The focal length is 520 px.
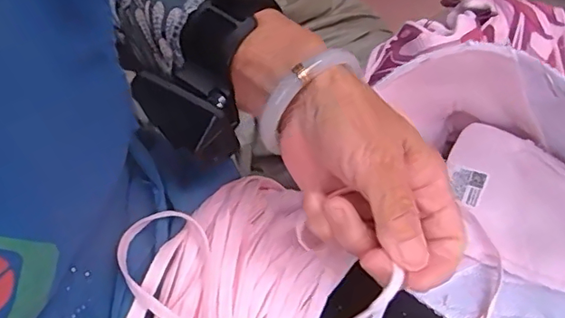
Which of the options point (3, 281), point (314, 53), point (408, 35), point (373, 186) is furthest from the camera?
point (408, 35)

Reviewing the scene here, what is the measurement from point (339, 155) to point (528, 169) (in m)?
0.139

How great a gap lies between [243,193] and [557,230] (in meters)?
0.195

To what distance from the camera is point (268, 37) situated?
28.6cm

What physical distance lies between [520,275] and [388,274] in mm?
101

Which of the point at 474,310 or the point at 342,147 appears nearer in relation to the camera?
the point at 342,147

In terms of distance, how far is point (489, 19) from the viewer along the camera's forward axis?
2.199ft

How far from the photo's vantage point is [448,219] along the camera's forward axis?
10.32 inches

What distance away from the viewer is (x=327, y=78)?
260 mm

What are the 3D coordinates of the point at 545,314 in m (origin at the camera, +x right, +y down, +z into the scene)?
(0.146, 0.086, 0.272)

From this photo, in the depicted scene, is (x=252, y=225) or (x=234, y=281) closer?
(x=234, y=281)

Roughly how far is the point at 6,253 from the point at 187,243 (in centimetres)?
12.1

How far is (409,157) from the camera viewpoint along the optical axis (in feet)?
0.825

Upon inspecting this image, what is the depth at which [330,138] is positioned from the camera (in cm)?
25.0

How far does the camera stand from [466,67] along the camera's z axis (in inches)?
12.64

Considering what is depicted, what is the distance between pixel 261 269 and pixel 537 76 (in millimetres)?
189

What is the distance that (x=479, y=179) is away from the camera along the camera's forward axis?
337 mm

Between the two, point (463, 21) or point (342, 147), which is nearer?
point (342, 147)

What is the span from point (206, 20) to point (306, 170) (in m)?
0.100

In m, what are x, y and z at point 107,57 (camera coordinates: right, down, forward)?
(-0.078, -0.045, 0.252)

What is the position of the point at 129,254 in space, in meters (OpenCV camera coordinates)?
(-0.083, 0.054, 0.300)

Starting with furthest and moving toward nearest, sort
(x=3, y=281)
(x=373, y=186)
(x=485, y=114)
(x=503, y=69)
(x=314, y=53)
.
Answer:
(x=485, y=114) > (x=503, y=69) > (x=314, y=53) > (x=373, y=186) > (x=3, y=281)

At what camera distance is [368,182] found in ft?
0.804
